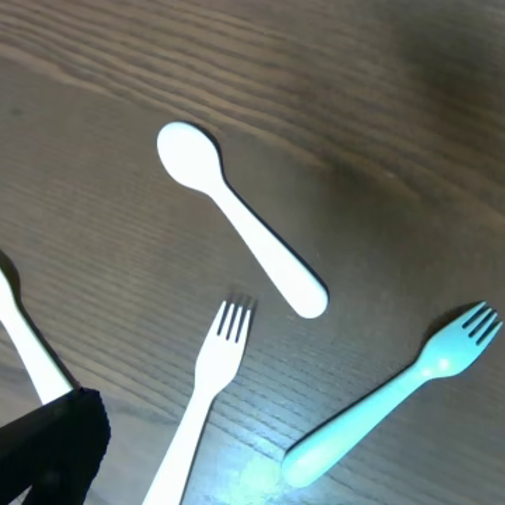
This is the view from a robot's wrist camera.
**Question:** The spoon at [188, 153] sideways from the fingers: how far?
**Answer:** 3.1 inches left

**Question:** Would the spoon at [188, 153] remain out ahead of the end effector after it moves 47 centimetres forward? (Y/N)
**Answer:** N

